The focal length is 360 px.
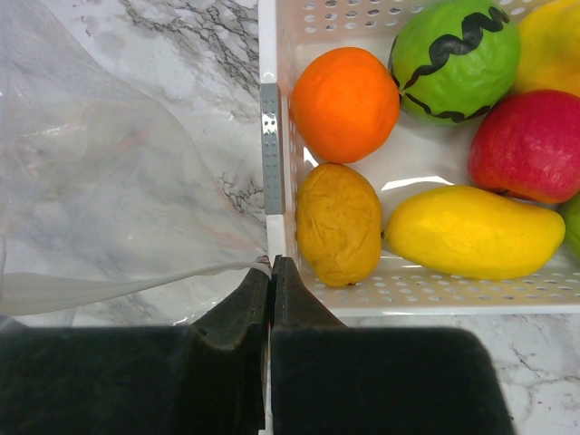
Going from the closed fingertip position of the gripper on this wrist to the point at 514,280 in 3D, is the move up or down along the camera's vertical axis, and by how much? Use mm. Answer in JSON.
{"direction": "down", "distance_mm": 24}

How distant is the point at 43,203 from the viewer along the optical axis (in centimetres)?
32.1

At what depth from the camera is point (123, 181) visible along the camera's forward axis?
31.4 cm

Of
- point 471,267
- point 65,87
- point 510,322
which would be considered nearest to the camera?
point 471,267

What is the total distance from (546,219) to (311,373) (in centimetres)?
26.9

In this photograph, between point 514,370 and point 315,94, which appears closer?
point 315,94

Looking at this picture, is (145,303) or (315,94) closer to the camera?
(315,94)

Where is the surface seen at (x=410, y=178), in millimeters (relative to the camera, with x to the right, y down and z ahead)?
(97, -34, 290)

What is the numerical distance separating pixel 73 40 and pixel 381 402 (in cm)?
38.6

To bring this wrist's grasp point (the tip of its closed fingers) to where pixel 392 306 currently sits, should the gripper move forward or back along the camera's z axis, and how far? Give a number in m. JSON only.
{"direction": "forward", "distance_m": 0.069}

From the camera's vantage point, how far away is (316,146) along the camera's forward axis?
0.242 m

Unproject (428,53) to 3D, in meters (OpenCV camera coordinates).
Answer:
(0.081, -0.100, 0.211)

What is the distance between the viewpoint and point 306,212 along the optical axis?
0.247 metres

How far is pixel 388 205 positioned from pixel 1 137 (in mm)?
349

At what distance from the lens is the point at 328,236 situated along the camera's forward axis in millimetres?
239

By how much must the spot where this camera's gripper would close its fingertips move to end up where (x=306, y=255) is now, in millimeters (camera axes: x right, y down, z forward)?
(16, 5, 100)

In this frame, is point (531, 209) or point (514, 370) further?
point (514, 370)

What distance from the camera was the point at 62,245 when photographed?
12.73 inches

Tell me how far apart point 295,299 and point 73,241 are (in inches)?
11.88

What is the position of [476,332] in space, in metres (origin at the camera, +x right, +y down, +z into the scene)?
(0.154, 0.094, 0.295)

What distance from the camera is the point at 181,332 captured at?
36 millimetres

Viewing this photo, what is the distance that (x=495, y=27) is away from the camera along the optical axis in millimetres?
203

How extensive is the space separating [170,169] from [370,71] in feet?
0.608

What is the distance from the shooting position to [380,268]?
0.975 feet

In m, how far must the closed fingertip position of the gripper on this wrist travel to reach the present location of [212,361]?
0.106

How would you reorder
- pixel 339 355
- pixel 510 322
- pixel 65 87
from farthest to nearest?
pixel 65 87
pixel 510 322
pixel 339 355

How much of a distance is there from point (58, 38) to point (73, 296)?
0.233m
